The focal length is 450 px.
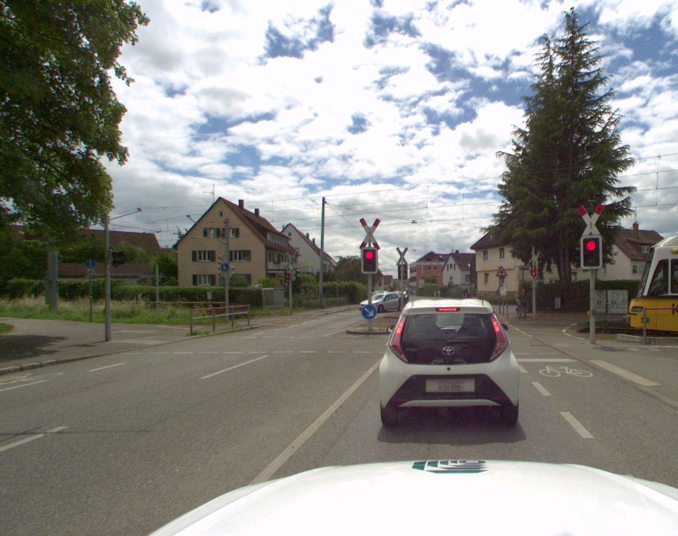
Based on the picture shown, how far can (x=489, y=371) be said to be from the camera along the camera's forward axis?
4725mm

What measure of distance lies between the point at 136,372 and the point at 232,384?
3.21m

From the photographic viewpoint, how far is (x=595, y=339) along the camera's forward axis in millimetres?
13893

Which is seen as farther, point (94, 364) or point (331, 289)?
point (331, 289)

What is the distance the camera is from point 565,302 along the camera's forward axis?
25192 millimetres

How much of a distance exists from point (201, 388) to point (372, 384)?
2.79 metres

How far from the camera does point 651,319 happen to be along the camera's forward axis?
1352cm

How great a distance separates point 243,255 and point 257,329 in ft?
126

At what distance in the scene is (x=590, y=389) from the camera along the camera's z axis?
20.6 feet

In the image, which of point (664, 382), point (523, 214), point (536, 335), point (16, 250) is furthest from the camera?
point (16, 250)

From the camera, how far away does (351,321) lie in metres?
24.6

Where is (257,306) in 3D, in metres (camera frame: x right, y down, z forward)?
(-5.70, 2.90, 35.94)

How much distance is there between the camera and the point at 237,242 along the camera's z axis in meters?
58.6

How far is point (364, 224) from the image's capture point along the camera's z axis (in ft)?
58.1

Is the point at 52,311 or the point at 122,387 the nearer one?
the point at 122,387

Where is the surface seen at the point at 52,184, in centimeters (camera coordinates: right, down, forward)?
(-1008, -295, 1957)

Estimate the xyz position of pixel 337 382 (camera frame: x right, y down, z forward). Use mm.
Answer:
(34, 1944, 7840)

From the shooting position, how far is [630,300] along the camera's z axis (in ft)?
46.4

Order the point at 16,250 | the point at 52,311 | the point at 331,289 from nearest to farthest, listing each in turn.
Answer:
the point at 52,311, the point at 331,289, the point at 16,250

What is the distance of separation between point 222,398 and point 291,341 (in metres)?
8.17

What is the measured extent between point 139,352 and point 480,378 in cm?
1151

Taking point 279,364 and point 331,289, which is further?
point 331,289

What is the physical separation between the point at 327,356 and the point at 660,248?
11787 mm
